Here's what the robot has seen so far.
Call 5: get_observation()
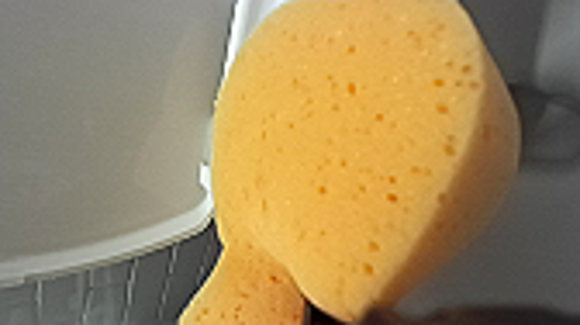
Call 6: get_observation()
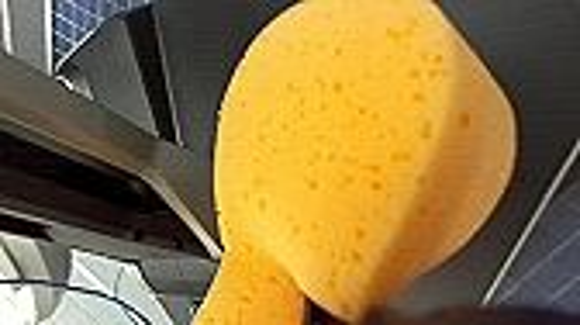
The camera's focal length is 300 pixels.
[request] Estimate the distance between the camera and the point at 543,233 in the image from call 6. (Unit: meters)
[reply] Approximately 0.485 m.
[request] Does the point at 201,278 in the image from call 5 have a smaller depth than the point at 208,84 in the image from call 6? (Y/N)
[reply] N.
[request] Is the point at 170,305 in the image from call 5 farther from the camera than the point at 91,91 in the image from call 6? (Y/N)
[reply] Y.
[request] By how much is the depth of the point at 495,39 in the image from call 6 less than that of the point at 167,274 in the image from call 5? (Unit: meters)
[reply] 0.490 m.
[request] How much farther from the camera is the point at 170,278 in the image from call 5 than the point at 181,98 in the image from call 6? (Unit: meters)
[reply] 0.315 m.
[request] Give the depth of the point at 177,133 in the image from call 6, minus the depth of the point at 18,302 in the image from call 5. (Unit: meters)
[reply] -0.133 m.
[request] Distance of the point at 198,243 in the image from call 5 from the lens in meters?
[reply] Approximately 0.700 m.
